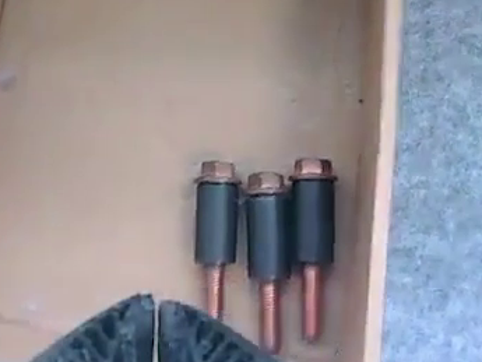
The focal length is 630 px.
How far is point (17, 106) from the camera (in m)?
0.30
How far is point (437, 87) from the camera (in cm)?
28.2
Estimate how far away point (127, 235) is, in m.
0.29
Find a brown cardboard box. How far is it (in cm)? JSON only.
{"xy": [83, 52], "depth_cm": 30.6}
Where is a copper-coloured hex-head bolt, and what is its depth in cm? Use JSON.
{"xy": [312, 178], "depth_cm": 26.2}
